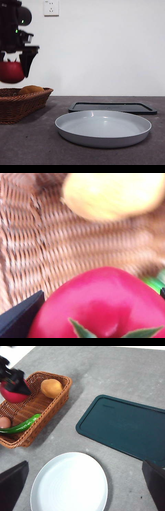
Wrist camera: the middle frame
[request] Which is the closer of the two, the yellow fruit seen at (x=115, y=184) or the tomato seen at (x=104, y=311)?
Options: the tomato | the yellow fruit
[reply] the tomato
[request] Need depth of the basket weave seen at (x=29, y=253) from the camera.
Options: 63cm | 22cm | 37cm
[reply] 22cm
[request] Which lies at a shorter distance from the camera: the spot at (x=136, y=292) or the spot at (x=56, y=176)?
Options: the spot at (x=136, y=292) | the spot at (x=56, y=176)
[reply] the spot at (x=136, y=292)
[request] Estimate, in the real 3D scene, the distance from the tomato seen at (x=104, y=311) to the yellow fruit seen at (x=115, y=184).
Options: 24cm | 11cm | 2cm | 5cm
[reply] 11cm
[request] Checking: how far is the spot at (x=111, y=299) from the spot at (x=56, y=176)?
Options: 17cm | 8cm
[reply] 17cm
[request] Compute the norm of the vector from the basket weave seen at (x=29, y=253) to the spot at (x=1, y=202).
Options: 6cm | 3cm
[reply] 6cm
